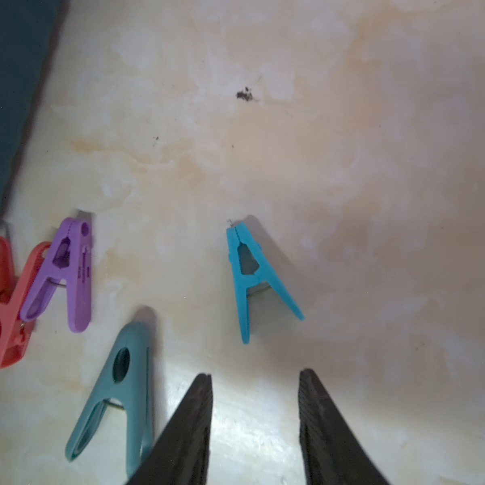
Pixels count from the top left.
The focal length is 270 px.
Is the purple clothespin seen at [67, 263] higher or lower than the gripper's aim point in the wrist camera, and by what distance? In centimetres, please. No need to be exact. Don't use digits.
up two centimetres
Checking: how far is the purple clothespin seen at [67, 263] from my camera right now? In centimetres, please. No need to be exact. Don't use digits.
thirteen centimetres
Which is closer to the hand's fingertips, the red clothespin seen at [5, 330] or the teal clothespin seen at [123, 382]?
the teal clothespin
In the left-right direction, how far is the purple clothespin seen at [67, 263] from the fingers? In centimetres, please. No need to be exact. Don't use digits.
left nine centimetres
